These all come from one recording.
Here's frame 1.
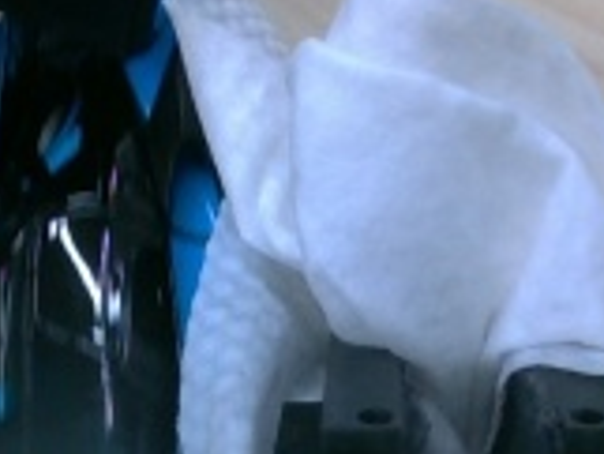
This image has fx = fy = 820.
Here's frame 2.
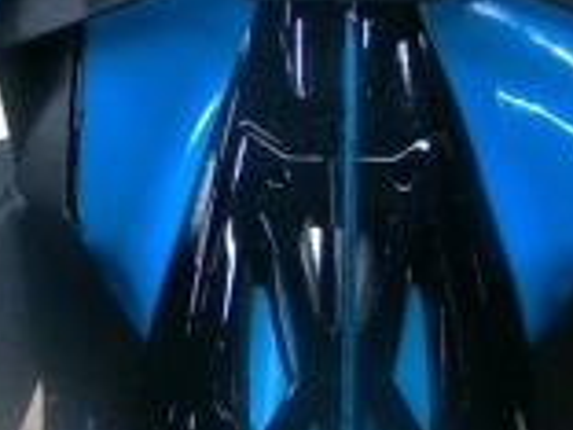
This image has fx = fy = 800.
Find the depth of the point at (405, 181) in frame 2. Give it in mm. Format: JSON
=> {"value_mm": 74}
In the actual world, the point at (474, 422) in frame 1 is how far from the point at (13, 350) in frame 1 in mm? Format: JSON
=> {"value_mm": 59}
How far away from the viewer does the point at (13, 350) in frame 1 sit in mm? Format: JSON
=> {"value_mm": 103}
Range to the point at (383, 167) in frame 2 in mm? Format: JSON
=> {"value_mm": 74}
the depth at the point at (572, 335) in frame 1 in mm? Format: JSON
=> {"value_mm": 69}
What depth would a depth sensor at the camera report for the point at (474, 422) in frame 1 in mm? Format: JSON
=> {"value_mm": 75}
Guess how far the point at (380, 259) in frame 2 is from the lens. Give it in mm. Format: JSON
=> {"value_mm": 75}
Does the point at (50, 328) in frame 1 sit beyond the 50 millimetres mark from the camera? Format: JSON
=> {"value": true}
